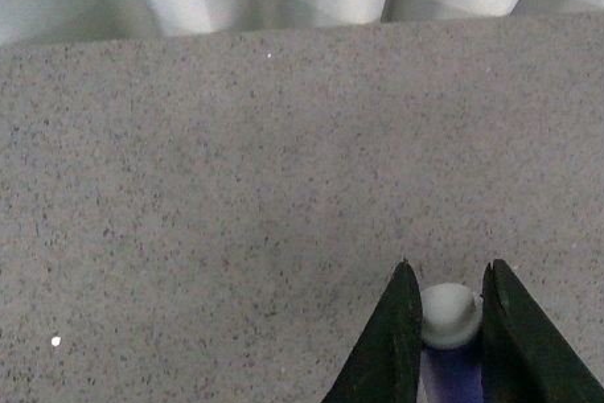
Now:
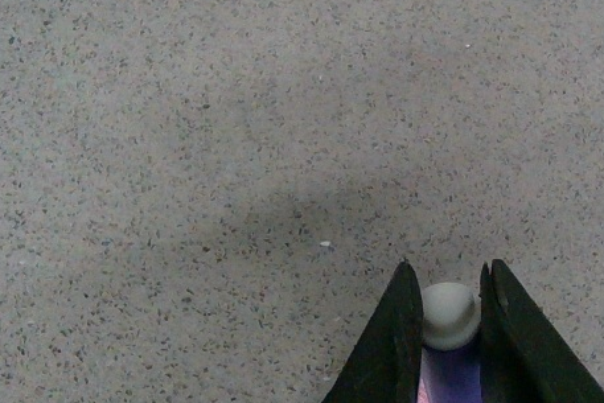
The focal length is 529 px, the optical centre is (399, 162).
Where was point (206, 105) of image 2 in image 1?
[274, 311]
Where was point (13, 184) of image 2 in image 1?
[89, 381]
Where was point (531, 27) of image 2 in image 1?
[575, 251]
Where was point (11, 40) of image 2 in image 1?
[105, 230]
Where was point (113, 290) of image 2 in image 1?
out of view
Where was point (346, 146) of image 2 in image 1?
hidden
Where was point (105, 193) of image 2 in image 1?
[171, 398]
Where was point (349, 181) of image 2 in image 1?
hidden
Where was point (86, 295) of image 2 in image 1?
out of view
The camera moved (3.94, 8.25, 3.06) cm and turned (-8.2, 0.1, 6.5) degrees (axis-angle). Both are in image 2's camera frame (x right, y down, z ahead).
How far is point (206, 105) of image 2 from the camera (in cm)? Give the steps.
Match in image 1: (274, 311)
Lens distortion: small
Corrected for the turn = (274, 311) rotated by (8.2, -0.1, -6.5) degrees = (290, 245)
Shift in y = 245 − 105 = 140 px
Pixels from centre = 245 − 162 = 83 px
Depth = (focal length × move down − pixels from centre × move ahead) ÷ shift = (529 × 8.25 − 83 × 3.06) ÷ 140 = (4364.25 − 253.98) ÷ 140 = 4110.27 ÷ 140 = 29.4 cm
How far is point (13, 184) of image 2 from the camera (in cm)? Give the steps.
Match in image 1: (89, 381)
Lens distortion: small
Corrected for the turn = (89, 381) rotated by (8.2, -0.1, -6.5) degrees = (125, 328)
Shift in y = 328 − 184 = 144 px
Pixels from centre = 328 − 162 = 166 px
Depth = (focal length × move down − pixels from centre × move ahead) ÷ shift = (529 × 8.25 − 166 × 3.06) ÷ 144 = (4364.25 − 507.96) ÷ 144 = 3856.29 ÷ 144 = 26.8 cm
